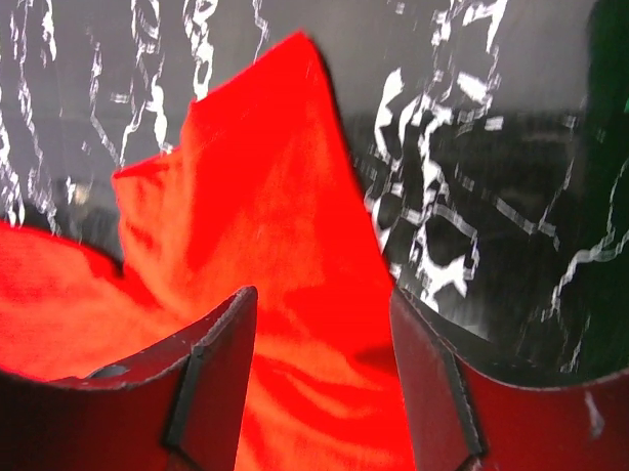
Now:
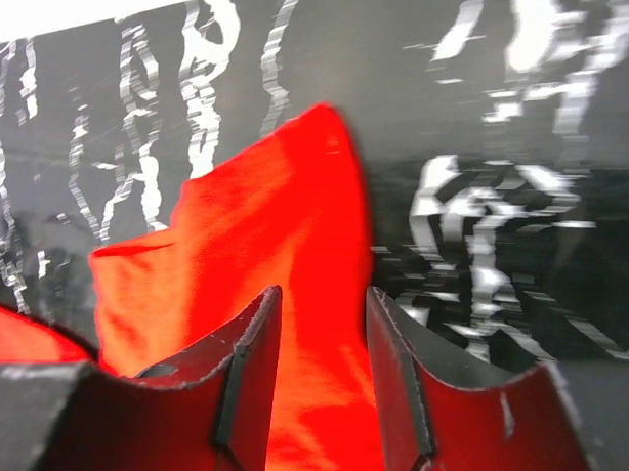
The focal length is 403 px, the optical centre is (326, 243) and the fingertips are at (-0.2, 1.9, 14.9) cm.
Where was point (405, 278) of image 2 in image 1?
[370, 180]
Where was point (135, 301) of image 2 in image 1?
[151, 213]
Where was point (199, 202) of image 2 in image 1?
[199, 121]
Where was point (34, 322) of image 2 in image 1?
[66, 241]
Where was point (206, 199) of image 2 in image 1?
[205, 119]
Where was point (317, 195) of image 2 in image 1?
[295, 110]
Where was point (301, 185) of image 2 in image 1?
[281, 102]
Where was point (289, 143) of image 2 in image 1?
[271, 68]
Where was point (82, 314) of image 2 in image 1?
[106, 230]
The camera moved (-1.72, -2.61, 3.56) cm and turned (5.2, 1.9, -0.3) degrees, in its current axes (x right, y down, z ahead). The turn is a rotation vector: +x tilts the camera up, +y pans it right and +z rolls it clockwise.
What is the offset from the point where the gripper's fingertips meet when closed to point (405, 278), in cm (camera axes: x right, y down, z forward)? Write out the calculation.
In image 1: (370, 180)
Lens distortion: small
Without the rotation = (370, 180) rotated by (-5.2, -1.9, 0.3) degrees = (356, 217)
Disparity in y = 217 - 278 = -61 px
Pixels from centre = 217 - 243 = -26 px
Depth = (focal length · move down - pixels from centre · move ahead) / disparity = (403 · (-2.61) - (-26) · 3.56) / (-61) = (-1051.83 - (-92.56)) / (-61) = -959.27 / (-61) = 15.7 cm
Right of the camera = (x - centre x) · depth / focal length = (405 - 326) · 15.7 / 403 = 3.1 cm
Down from the camera = (y - centre y) · depth / focal length = (278 - 243) · 15.7 / 403 = 1.4 cm
Offset = (right, down, depth) - fingertips = (3.1, 1.4, 15.7) - (-0.2, 1.9, 14.9) = (3.3, -0.5, 0.8) cm
Between the fingers? maybe
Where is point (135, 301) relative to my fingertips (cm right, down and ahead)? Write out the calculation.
In image 1: (151, 213)
Lens distortion: small
Without the rotation = (151, 213) rotated by (-5.2, -1.9, 0.3) degrees = (135, 248)
Disparity in y = 248 - 301 = -53 px
Pixels from centre = 248 - 243 = 5 px
Depth = (focal length · move down - pixels from centre · move ahead) / disparity = (403 · (-2.61) - 5 · 3.56) / (-53) = (-1051.83 - 17.8) / (-53) = -1069.63 / (-53) = 20.2 cm
Right of the camera = (x - centre x) · depth / focal length = (135 - 326) · 20.2 / 403 = -9.6 cm
Down from the camera = (y - centre y) · depth / focal length = (301 - 243) · 20.2 / 403 = 2.9 cm
Offset = (right, down, depth) - fingertips = (-9.6, 2.9, 20.2) - (-0.2, 1.9, 14.9) = (-9.4, 1.0, 5.3) cm
Between the fingers? no
